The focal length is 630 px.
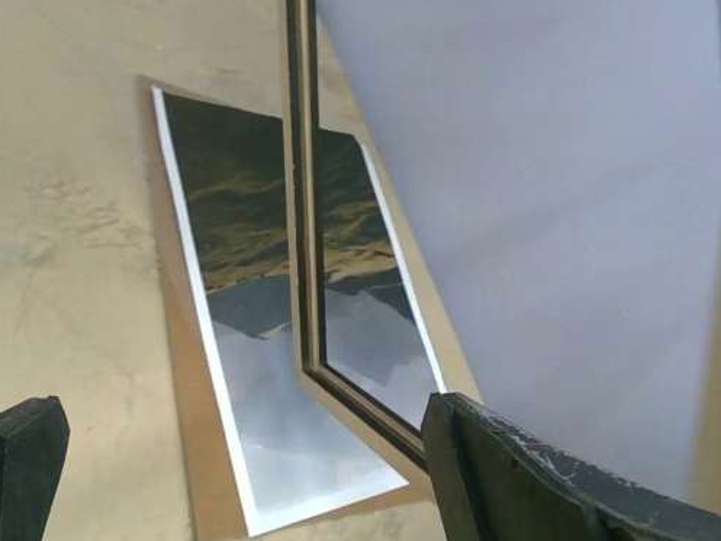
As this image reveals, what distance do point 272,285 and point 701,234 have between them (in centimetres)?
41.0

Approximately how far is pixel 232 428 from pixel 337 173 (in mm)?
338

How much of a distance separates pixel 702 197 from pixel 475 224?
0.767 ft

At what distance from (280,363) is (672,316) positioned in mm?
396

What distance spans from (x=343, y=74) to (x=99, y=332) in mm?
529

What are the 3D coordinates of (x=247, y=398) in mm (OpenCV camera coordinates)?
(-93, 104, 497)

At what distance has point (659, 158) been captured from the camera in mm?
651

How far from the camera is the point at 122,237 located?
47.6 cm

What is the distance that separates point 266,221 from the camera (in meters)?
0.60

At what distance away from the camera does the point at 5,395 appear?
0.36m

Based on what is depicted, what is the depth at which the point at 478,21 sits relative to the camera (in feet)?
2.46

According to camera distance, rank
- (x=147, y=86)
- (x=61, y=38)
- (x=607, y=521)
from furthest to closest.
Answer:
(x=147, y=86) → (x=61, y=38) → (x=607, y=521)

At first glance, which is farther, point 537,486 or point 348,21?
point 348,21

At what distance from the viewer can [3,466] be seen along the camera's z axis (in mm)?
104

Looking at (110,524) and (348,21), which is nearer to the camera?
(110,524)

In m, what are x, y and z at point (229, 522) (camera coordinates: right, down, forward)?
(-0.096, 0.185, 0.440)

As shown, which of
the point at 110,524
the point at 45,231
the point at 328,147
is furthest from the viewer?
the point at 328,147

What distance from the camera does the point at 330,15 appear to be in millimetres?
881

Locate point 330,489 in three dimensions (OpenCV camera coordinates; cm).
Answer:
(-2.7, 18.6, 52.1)

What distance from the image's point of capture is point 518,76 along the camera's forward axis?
72.6 centimetres

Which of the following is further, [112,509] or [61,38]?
[61,38]

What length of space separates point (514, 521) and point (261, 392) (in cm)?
42.6

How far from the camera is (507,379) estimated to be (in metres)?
0.77
